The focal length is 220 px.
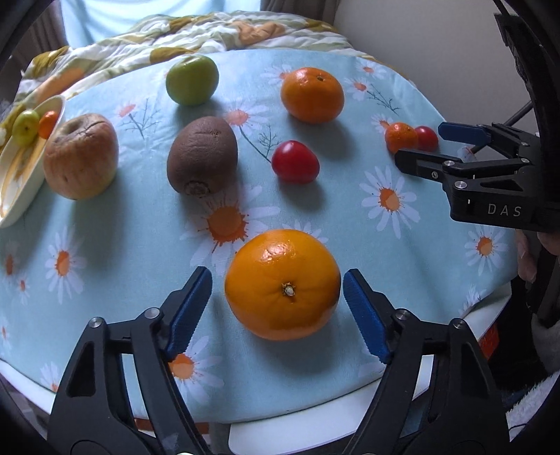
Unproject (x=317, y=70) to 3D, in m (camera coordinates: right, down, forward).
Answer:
(0.035, -0.129, 0.161)

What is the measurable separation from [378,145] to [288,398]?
0.753ft

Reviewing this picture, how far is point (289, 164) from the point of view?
0.143 metres

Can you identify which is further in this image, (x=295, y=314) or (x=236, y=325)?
(x=236, y=325)

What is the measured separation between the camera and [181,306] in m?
0.077

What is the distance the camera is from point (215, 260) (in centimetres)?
13.2

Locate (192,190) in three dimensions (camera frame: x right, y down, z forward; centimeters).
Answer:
(-5.4, -1.5, 12.7)

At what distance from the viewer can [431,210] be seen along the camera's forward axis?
0.172 metres

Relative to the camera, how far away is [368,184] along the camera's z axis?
17.2 centimetres

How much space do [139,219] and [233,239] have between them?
0.240 feet

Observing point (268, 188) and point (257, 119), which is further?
point (257, 119)

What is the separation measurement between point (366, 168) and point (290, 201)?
0.080 m

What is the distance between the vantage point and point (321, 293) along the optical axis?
0.088 m

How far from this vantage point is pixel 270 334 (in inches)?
3.47

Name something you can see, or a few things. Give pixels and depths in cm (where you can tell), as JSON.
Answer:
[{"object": "small green fruit", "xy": [26, 123]}, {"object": "large orange", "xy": [282, 284], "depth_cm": 8.6}, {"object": "white plate", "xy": [14, 196]}]

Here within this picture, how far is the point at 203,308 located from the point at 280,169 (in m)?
0.101

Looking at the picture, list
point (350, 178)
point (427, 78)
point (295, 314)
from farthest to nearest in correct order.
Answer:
point (427, 78)
point (350, 178)
point (295, 314)

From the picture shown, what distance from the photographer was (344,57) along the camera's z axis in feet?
0.894
